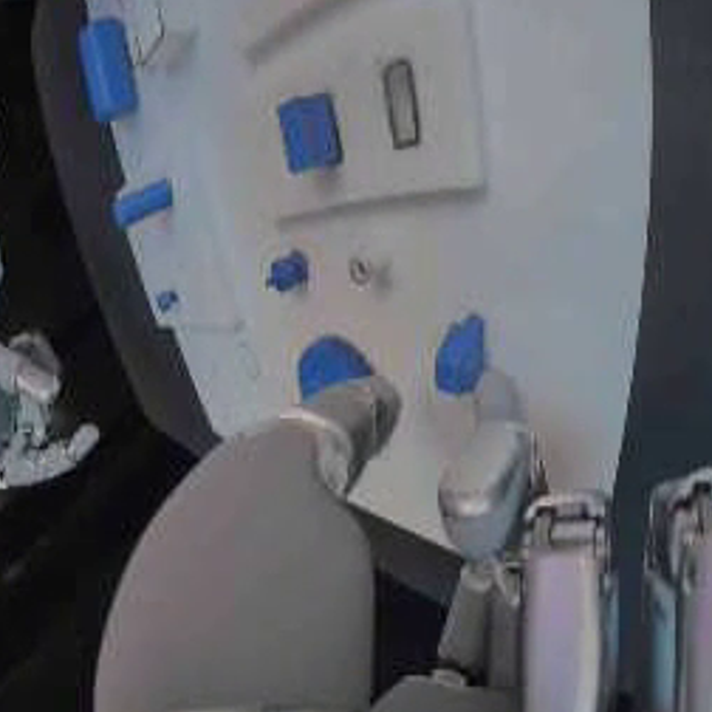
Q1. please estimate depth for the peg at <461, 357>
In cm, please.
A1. It's roughly 13.8 cm from the lens.

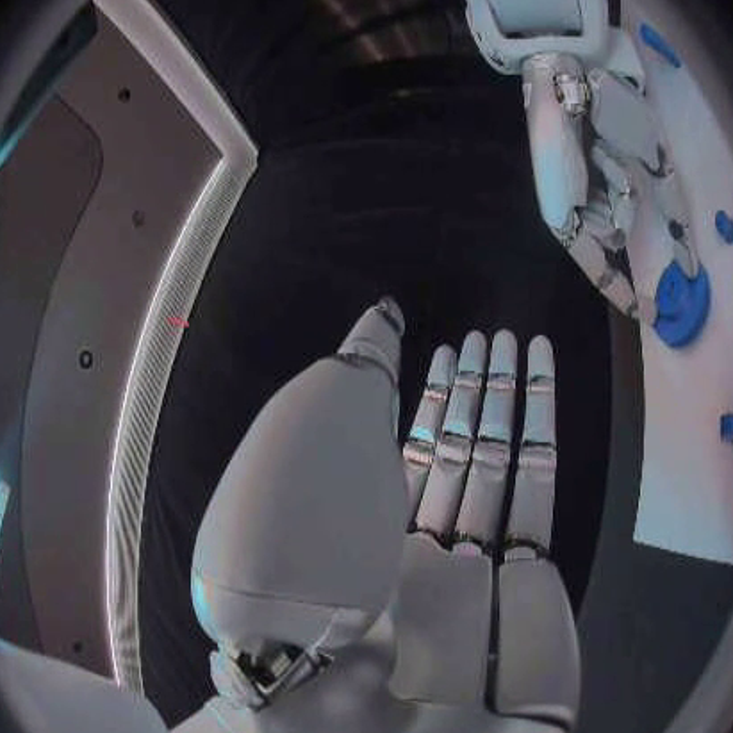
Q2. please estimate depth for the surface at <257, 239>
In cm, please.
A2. It's roughly 108.5 cm from the lens.

